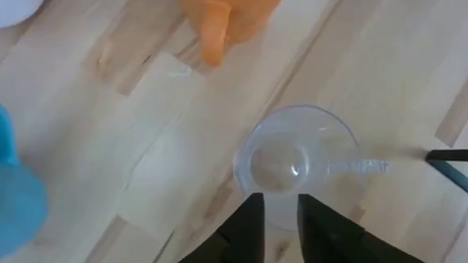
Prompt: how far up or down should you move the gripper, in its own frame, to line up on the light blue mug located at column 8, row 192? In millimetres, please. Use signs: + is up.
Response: -25

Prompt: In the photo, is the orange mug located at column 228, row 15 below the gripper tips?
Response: no

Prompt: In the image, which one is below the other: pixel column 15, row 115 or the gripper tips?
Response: the gripper tips

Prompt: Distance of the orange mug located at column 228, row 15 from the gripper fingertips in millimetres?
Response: 117

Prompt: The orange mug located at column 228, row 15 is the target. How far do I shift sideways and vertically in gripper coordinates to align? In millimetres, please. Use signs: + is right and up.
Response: [-29, 70]

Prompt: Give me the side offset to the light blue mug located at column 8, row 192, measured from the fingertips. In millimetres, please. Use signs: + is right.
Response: -158

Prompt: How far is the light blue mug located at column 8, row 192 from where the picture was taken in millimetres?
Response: 171

